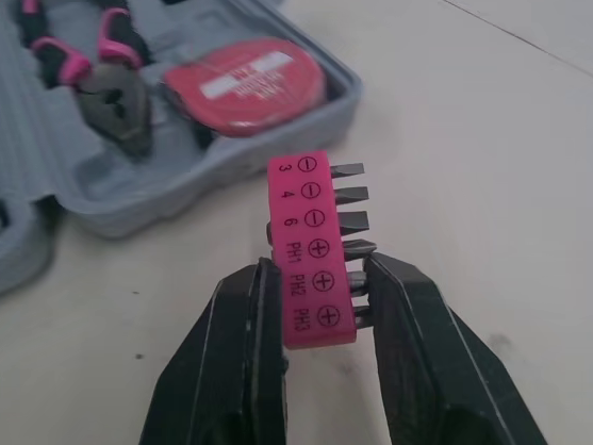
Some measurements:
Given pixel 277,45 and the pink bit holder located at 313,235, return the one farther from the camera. pixel 277,45
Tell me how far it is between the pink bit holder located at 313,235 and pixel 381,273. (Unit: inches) 0.8
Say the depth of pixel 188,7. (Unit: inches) 9.3
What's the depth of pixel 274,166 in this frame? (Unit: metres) 0.107
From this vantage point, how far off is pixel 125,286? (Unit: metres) 0.136
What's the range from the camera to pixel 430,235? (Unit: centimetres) 14.6
